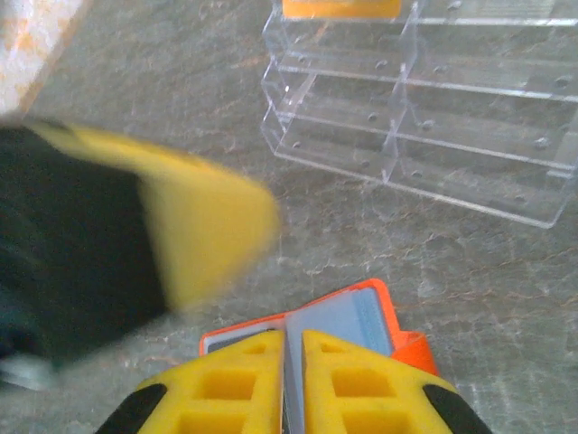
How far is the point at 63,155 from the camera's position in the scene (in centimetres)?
7.1

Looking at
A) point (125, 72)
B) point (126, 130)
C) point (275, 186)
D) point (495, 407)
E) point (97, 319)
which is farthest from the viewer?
point (125, 72)

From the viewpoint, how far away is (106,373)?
0.912ft

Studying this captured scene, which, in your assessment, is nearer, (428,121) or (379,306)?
(379,306)

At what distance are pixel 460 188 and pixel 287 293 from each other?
5.19 inches

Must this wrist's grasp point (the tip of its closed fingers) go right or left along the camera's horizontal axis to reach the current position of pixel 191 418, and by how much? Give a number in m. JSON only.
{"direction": "left", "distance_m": 0.017}

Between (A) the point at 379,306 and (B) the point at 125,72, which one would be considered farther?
(B) the point at 125,72

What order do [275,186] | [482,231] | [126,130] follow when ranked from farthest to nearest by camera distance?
[126,130]
[275,186]
[482,231]

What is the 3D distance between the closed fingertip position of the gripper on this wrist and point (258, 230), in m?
0.033

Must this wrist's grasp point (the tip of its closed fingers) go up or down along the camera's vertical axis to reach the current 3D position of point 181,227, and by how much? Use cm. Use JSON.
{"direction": "up", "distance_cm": 3.2}

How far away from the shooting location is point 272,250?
26.1 cm

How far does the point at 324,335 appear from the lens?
86 mm

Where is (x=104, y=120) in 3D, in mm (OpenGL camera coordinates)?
(-226, 112, -420)

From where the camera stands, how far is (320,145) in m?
0.278

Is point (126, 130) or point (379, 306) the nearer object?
point (379, 306)

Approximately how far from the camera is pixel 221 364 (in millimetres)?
71

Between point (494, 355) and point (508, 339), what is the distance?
0.037 feet

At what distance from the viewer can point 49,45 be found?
1.988 feet

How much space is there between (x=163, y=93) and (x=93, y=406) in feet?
1.010

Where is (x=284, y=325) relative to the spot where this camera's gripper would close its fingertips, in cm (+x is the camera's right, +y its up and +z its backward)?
(-0.6, -3.5, -12.7)

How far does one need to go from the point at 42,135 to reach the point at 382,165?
0.208 m

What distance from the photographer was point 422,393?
6.1 cm

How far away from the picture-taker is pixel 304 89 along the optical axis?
277 mm

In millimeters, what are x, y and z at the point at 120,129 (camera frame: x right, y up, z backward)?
(-196, 96, -399)

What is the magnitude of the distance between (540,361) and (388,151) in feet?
0.497

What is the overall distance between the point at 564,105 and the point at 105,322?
0.268 metres

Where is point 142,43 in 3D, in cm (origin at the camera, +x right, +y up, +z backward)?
(-19.5, 22.1, -45.4)
